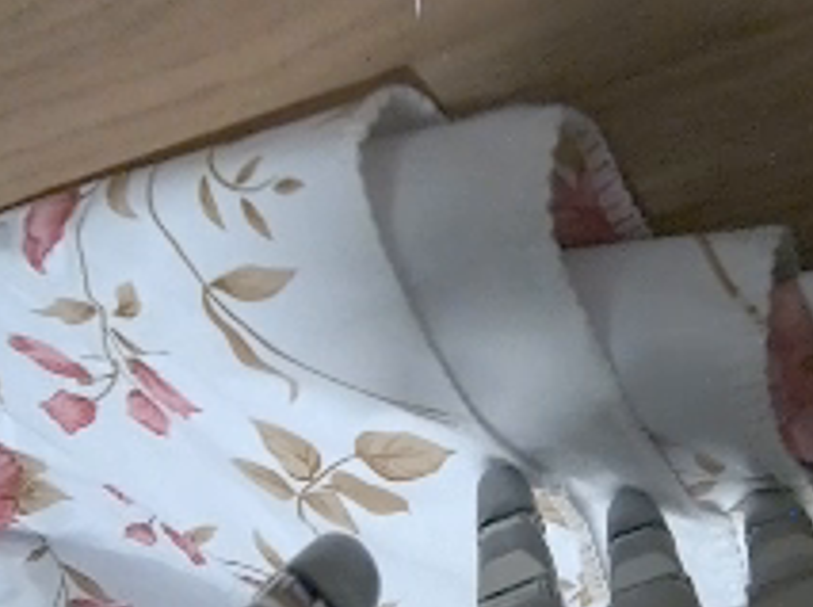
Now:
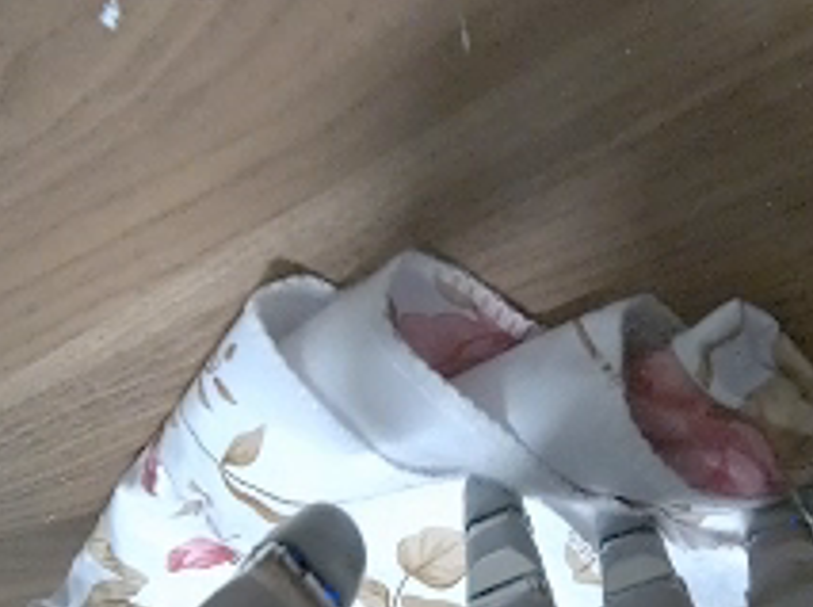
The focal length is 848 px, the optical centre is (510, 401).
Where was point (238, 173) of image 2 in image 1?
[192, 92]
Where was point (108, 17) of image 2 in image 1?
out of view
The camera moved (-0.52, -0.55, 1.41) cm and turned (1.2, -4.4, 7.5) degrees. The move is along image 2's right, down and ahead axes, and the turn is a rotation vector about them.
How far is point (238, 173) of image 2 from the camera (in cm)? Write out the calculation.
Same point in image 1: (192, 92)
Lens distortion: small, but non-square pixels can throw off triangulation
Depth ≈ 16.7 cm
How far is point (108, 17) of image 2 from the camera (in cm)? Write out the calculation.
Same point in image 1: out of view, so can't triangulate
Depth ≈ 14.5 cm
